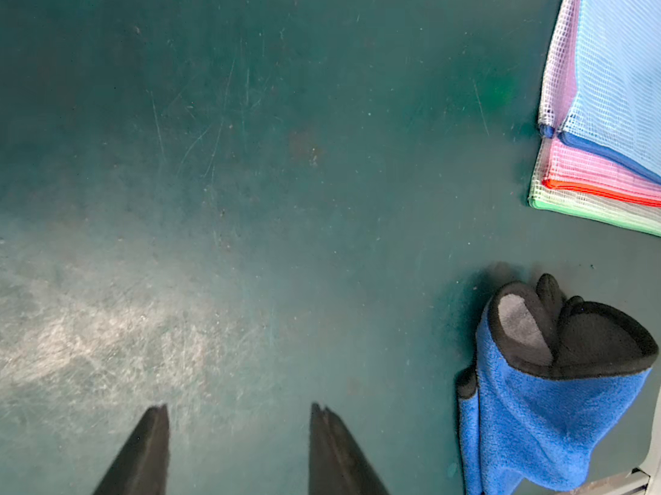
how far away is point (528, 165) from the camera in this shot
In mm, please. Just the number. 332
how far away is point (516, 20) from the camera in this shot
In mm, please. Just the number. 286
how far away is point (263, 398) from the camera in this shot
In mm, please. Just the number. 228
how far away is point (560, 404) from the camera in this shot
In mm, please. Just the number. 315
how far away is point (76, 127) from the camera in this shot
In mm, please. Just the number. 138
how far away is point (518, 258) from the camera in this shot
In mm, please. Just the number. 352
